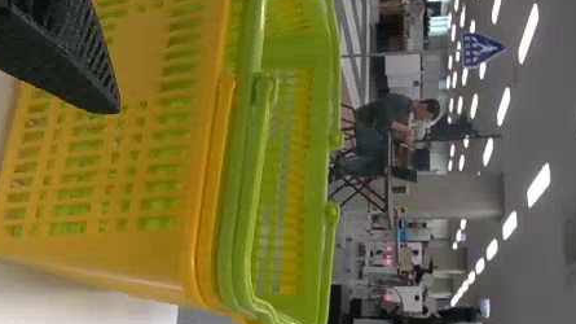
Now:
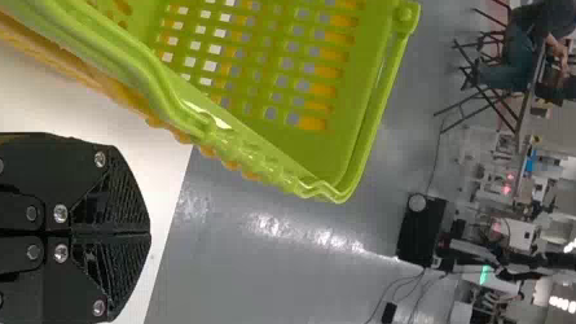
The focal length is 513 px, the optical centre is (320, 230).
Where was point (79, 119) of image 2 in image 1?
[113, 317]
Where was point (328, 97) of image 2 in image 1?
[295, 269]
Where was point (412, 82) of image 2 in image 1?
hidden
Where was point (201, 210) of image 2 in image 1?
out of view
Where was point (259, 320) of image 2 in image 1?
out of view
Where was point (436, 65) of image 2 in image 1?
hidden
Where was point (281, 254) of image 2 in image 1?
out of view
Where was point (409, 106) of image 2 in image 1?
hidden
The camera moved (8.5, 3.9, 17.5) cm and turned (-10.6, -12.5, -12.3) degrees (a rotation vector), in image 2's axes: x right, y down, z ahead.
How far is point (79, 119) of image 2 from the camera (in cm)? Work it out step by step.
In image 1: (113, 317)
Lens distortion: small
Corrected for the turn = (113, 317) rotated by (10.6, 12.5, 12.3) degrees = (232, 188)
Shift in x = 232 - 79 = 153 px
Pixels from centre = 232 - 320 = -88 px
Depth = (focal length * move right - pixels from centre * move ahead) / shift = (513 * 8.5 - (-88) * 17.5) / 153 = (4360.5 - (-1540)) / 153 = 5900.5 / 153 = 38.6 cm
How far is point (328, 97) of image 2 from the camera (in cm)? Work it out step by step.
In image 1: (295, 269)
Lens distortion: small
Corrected for the turn = (295, 269) rotated by (10.6, 12.5, 12.3) degrees = (410, 180)
Shift in y = 180 - 97 = 83 px
Pixels from centre = 180 - 230 = -50 px
Depth = (focal length * move down - pixels from centre * move ahead) / shift = (513 * 3.9 - (-50) * 17.5) / 83 = (2000.7 - (-875)) / 83 = 2875.7 / 83 = 34.6 cm
